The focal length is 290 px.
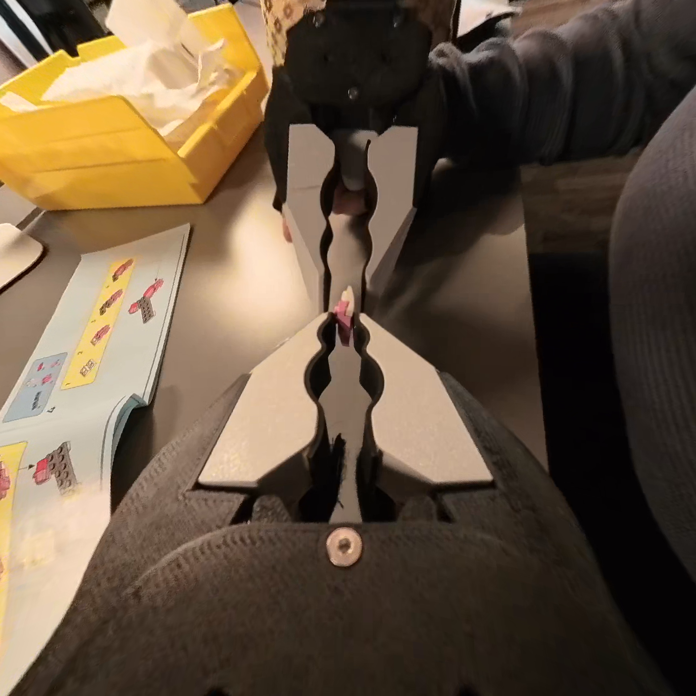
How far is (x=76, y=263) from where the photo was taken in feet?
1.016

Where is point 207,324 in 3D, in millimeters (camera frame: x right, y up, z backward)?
(-109, 18, -226)

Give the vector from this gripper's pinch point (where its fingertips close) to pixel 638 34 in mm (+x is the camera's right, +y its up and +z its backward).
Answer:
(217, 220, -66)

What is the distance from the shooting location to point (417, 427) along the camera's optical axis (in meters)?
0.077

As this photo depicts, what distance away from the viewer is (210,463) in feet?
0.222

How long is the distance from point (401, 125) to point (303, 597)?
0.189 metres

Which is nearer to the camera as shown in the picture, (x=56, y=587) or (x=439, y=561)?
(x=439, y=561)

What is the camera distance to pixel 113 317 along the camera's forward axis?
251mm

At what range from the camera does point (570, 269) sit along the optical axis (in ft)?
1.031

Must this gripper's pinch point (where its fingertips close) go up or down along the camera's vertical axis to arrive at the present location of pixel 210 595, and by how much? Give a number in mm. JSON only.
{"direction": "down", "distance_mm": 53}

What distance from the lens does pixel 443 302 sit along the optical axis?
0.194 meters

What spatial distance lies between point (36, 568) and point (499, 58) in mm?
422

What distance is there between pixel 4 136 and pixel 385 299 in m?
0.412

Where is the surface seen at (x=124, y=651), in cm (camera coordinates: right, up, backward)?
(-3.0, -4.1, -3.9)

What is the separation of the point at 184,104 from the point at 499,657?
17.15 inches

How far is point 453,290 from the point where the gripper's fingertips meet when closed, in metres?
0.087

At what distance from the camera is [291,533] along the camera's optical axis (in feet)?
0.170

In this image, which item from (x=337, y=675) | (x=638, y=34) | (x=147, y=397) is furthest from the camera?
(x=638, y=34)

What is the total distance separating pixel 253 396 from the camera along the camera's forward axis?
0.087 m

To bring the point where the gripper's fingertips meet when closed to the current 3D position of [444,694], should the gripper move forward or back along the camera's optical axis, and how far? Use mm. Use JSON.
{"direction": "back", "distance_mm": 115}

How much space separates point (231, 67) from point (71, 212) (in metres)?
0.270

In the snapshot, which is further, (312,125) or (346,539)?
(312,125)

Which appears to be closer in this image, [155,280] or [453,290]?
[453,290]

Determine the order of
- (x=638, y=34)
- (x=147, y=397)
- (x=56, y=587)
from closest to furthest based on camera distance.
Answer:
(x=56, y=587) < (x=147, y=397) < (x=638, y=34)

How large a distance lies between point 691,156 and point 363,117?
163 millimetres

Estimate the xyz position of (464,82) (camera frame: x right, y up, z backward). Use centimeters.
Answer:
(8.0, 18.4, -20.2)

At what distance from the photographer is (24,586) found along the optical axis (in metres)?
0.146
